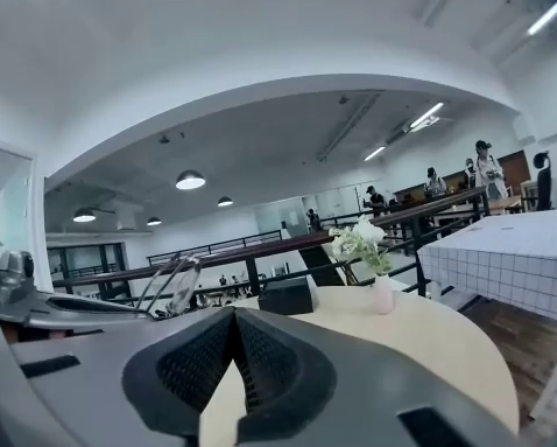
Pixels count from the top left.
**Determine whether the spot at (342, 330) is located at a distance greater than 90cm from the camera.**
no

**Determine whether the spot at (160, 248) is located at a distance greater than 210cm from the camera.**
yes

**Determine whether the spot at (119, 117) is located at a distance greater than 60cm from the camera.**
yes

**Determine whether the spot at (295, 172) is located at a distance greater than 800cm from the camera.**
no

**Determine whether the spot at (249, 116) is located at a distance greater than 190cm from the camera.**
yes

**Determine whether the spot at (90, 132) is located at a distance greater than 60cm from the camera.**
yes

